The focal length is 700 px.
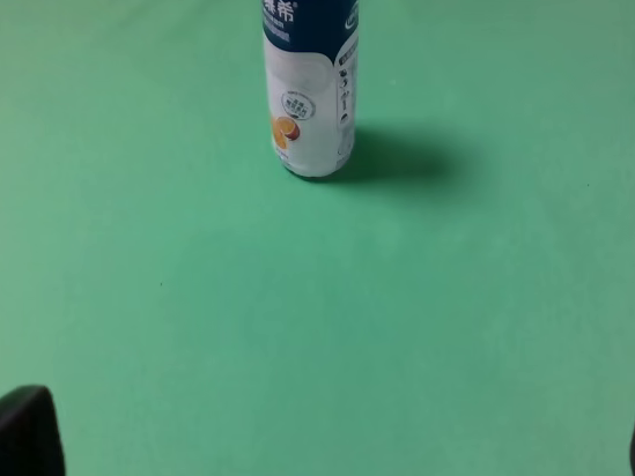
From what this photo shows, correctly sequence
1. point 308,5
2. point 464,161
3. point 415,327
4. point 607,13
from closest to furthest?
point 308,5, point 415,327, point 464,161, point 607,13

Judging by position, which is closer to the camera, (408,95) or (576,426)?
(576,426)

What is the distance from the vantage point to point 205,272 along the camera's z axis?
382 mm

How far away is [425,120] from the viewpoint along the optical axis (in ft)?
1.468

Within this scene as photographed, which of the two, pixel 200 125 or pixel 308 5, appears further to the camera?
pixel 200 125

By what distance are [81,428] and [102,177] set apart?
151mm

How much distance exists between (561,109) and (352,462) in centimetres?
26.7

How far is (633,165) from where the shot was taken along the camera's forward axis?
0.433 meters

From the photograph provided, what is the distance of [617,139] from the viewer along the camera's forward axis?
1.457 feet

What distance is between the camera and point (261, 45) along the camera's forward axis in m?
0.483

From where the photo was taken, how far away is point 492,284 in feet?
1.254

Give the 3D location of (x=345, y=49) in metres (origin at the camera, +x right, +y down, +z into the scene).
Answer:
(0.013, -0.090, 0.338)

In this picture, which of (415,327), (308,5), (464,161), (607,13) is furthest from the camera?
(607,13)

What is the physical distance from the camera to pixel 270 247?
39.1 cm

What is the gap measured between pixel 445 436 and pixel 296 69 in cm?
19.0

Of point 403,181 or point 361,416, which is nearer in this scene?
point 361,416

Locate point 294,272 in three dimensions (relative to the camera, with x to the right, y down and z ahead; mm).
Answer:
(-13, 19, 383)

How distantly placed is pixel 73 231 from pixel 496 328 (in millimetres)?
237

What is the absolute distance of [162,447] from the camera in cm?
32.9

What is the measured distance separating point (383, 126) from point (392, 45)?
0.251 feet

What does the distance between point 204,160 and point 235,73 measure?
0.246 ft

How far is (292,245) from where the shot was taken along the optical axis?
392 mm

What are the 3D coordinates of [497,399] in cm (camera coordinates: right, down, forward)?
(8.9, 7.9, 34.7)
